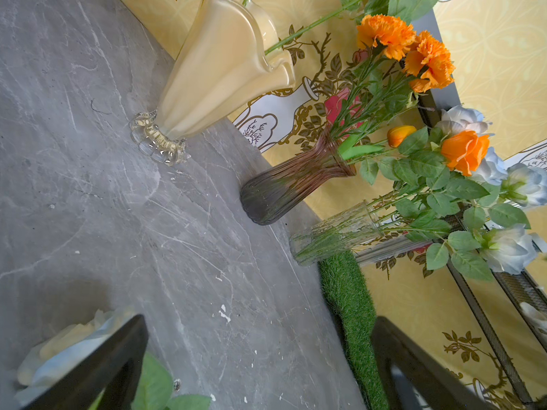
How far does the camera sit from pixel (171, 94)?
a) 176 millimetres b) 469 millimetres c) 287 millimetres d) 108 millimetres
c)
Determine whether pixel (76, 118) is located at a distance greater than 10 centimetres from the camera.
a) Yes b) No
a)
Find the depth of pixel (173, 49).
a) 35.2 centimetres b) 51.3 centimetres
b)
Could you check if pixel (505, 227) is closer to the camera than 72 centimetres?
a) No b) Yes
b)
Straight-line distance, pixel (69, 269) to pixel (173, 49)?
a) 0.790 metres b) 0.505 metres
b)
